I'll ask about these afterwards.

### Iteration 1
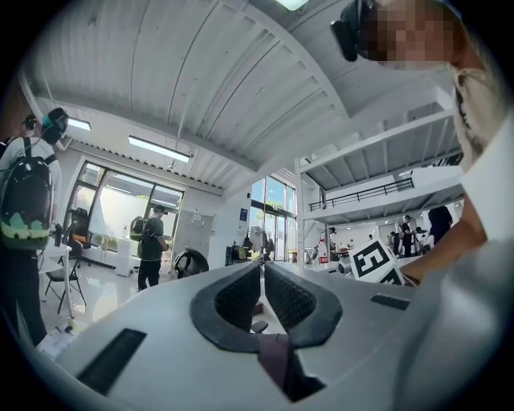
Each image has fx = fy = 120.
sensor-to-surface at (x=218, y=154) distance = 7 feet

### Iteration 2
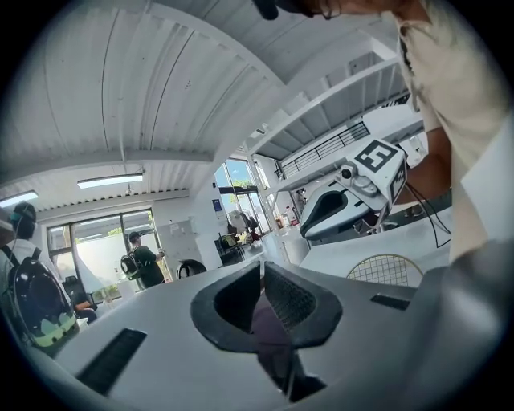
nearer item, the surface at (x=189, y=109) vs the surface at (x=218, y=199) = the surface at (x=189, y=109)
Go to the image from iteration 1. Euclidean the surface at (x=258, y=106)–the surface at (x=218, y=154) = 4 feet
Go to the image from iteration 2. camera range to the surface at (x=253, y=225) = 17 feet
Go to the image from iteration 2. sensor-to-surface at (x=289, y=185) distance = 3 feet
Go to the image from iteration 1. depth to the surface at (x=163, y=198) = 10 feet
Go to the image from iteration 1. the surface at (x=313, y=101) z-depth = 4 feet
